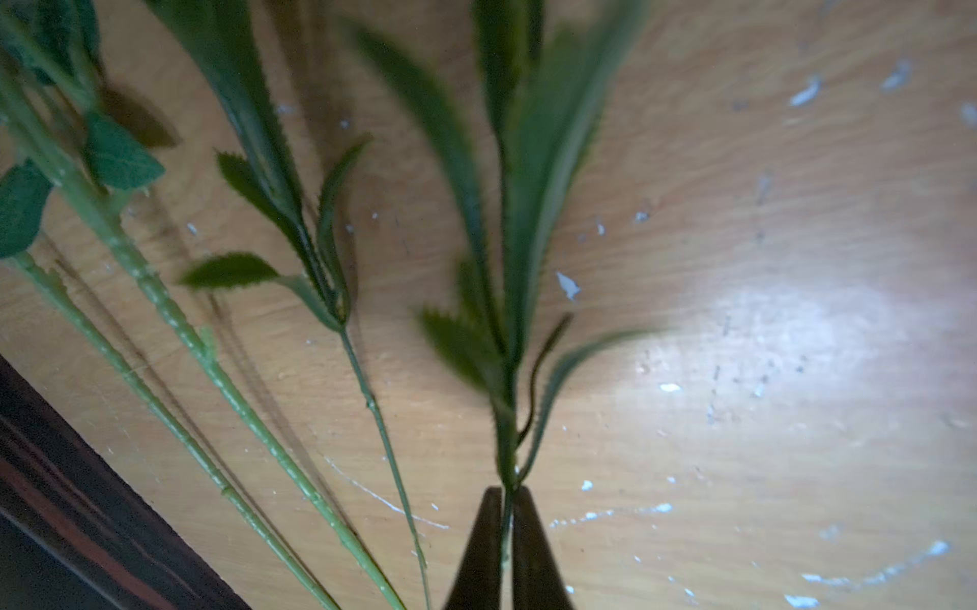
| jaw tip to the thin leafy blue-flower stem near (x=504, y=444) distance | 0.8 in |
